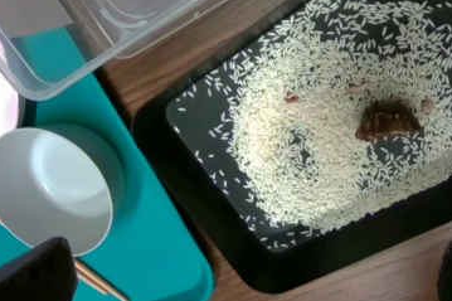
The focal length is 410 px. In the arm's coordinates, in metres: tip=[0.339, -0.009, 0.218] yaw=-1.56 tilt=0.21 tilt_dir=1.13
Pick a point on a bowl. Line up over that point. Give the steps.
Bowl: pixel (52, 165)
Going straight down, the gripper lands at: (312, 60)
Offset right in the picture ≈ -0.234 m
Offset up in the picture ≈ -0.109 m
Picture right, in the arm's axes = (cos(yaw), sin(yaw)) = (cos(-1.56), sin(-1.56)) = (0.011, -1.000)
Picture up, in the arm's axes = (-sin(yaw), cos(yaw)) = (1.000, 0.011)
Move = offset right × picture right + offset up × picture up = -0.234 × (0.011, -1.000) + (-0.109) × (1.000, 0.011) = (-0.112, 0.233) m
New position = tip + move = (0.339, -0.009) + (-0.112, 0.233) = (0.227, 0.224) m
Length of the move = √((-0.112)² + 0.233²) = 0.259 m
Lined up before moving (within 0.02 m)? 0.259 ≥ 0.02, so no
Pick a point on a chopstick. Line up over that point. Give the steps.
Chopstick: pixel (86, 275)
Going straight down, the gripper lands at: (312, 60)
Offset right in the picture ≈ -0.217 m
Offset up in the picture ≈ -0.232 m
Picture right, in the arm's axes = (cos(yaw), sin(yaw)) = (cos(-1.56), sin(-1.56)) = (0.011, -1.000)
Picture up, in the arm's axes = (-sin(yaw), cos(yaw)) = (1.000, 0.011)
Move = offset right × picture right + offset up × picture up = -0.217 × (0.011, -1.000) + (-0.232) × (1.000, 0.011) = (-0.234, 0.214) m
New position = tip + move = (0.339, -0.009) + (-0.234, 0.214) = (0.105, 0.205) m
Length of the move = √((-0.234)² + 0.214²) = 0.317 m
Lined up before moving (within 0.02 m)? 0.317 ≥ 0.02, so no
